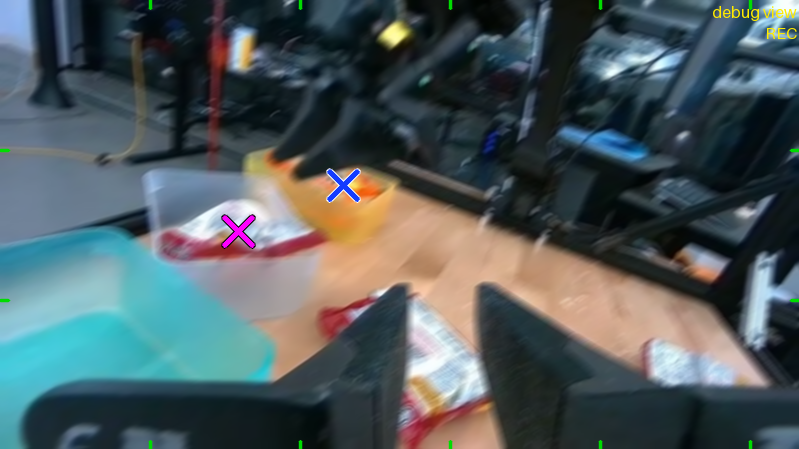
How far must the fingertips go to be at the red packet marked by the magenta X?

around 0.282 meters

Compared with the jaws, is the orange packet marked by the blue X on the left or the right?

left

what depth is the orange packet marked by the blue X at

around 0.510 meters

